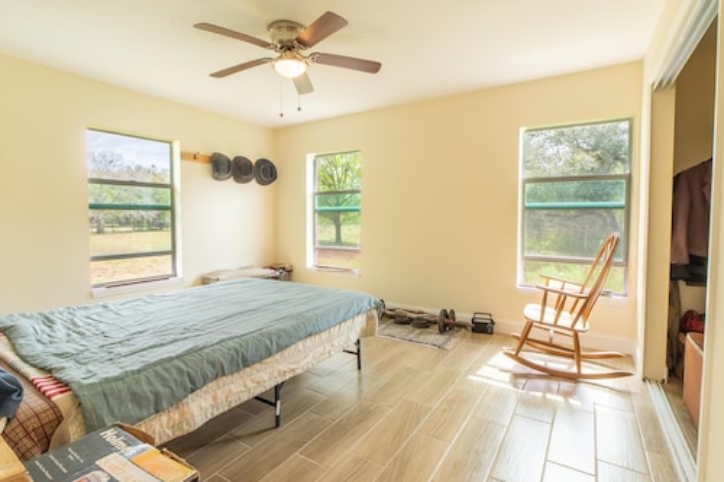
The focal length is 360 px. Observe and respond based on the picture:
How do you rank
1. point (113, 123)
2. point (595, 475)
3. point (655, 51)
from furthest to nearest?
1. point (113, 123)
2. point (655, 51)
3. point (595, 475)

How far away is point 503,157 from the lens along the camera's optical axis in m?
3.50

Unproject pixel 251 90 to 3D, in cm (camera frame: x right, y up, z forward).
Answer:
(-112, 153, 355)

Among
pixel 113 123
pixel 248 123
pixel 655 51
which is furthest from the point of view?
pixel 248 123

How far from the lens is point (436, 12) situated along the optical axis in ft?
7.12

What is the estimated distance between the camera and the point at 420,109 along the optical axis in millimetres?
3948

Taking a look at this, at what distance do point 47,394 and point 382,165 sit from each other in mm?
3584

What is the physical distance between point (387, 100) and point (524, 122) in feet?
4.83

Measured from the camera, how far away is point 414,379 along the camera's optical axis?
268cm

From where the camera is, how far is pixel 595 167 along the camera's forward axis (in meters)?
3.18

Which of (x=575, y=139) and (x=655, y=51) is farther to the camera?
(x=575, y=139)

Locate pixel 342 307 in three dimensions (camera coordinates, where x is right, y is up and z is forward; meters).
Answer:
(-0.13, -0.47, 2.53)

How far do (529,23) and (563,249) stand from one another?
6.67ft

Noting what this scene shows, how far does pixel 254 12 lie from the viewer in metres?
2.18

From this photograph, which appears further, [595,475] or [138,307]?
[138,307]

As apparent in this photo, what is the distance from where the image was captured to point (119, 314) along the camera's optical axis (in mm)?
2297

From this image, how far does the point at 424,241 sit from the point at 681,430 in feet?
8.39

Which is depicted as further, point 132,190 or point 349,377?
point 132,190

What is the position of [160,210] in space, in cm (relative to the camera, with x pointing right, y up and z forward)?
(-227, 35, 403)

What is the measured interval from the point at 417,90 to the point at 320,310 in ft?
8.17

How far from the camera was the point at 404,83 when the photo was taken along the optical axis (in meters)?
3.37

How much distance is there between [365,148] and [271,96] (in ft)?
4.17

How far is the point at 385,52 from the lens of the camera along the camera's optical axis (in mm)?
2731
